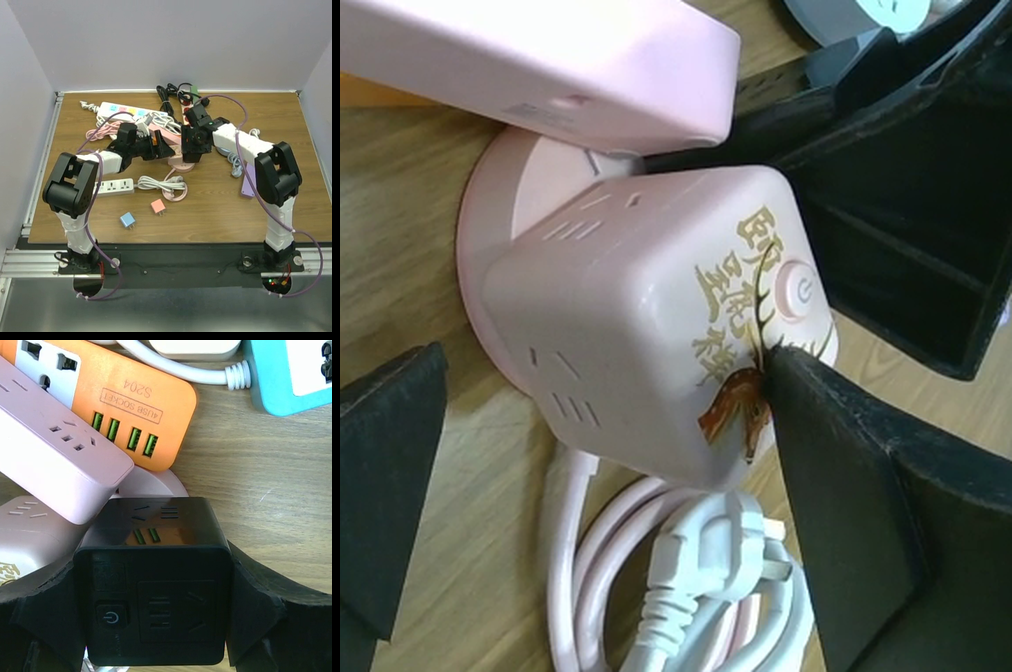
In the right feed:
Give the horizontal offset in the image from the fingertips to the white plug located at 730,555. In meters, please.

Right by 0.032 meters

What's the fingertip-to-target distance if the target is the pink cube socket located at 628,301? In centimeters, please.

2.5 centimeters

